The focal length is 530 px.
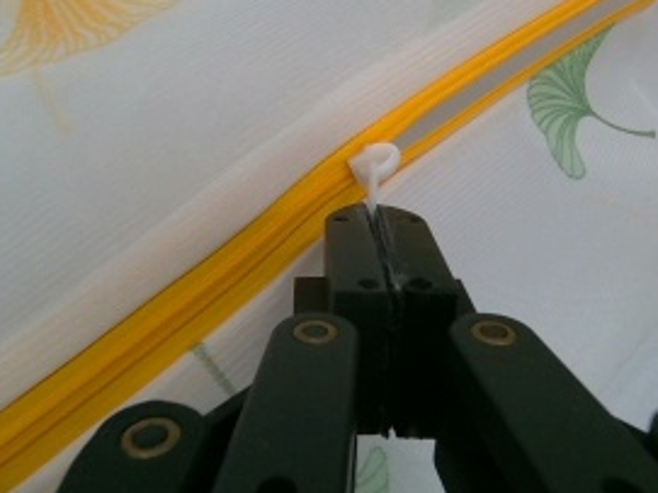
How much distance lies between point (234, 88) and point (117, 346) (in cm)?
6.7

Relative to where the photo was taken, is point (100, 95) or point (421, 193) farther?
point (421, 193)

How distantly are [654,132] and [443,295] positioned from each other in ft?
0.502

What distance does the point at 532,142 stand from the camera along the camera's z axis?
0.167 metres

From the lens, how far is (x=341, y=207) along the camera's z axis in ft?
0.413

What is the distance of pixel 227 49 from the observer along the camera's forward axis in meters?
0.129

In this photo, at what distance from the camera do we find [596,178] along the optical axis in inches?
6.90

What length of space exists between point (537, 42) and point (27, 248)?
0.522ft

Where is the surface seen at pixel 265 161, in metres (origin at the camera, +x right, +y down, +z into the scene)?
(-0.014, -0.019, 0.120)

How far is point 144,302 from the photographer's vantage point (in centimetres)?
10.0

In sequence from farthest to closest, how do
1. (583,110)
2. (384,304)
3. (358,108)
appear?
1. (583,110)
2. (358,108)
3. (384,304)

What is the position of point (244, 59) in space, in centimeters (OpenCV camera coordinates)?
(-2.1, -4.7, 13.0)

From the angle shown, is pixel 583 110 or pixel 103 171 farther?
pixel 583 110

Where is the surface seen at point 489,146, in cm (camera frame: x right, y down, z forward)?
(4.9, -3.0, 16.1)

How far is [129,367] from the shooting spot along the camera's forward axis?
0.323 feet

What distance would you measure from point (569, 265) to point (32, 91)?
15.6 cm

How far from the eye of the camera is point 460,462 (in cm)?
7.4

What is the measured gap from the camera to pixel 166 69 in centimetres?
12.3

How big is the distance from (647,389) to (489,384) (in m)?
0.146

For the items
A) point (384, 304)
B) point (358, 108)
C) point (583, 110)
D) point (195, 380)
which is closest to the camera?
point (384, 304)

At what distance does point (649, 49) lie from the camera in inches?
7.54

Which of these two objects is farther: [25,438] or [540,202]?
[540,202]

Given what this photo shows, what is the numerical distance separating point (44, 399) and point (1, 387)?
14 millimetres
